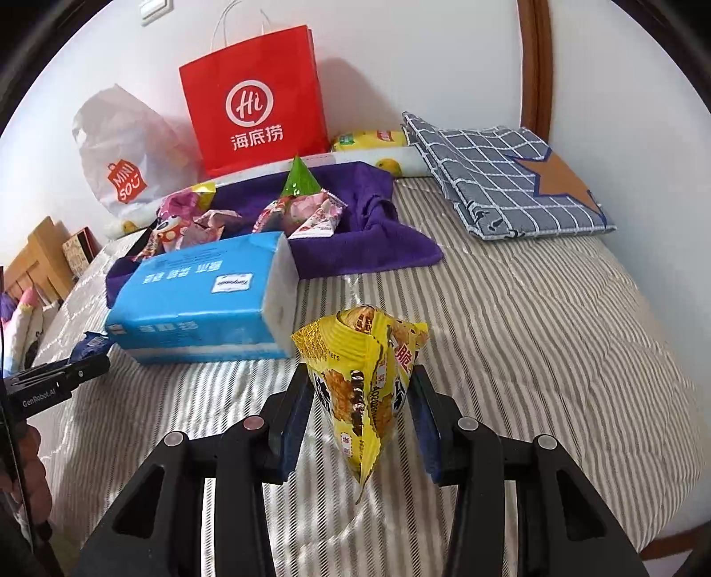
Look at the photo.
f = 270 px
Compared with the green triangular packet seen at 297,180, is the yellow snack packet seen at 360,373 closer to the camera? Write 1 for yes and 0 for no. 1
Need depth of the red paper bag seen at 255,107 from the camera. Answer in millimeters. 332
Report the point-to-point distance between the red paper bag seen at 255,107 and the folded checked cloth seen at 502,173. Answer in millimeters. 395
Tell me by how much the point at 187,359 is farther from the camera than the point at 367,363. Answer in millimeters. 100
